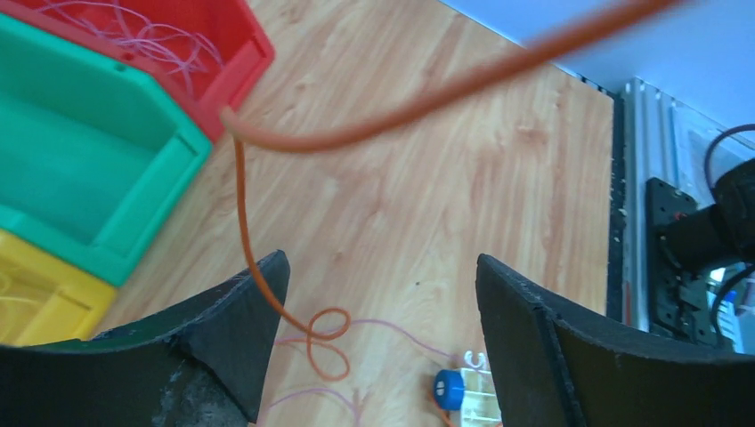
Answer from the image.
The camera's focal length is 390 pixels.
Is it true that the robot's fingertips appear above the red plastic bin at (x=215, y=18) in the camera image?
no

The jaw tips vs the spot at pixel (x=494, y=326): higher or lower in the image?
higher

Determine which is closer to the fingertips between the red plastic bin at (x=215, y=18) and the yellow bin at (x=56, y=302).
the yellow bin

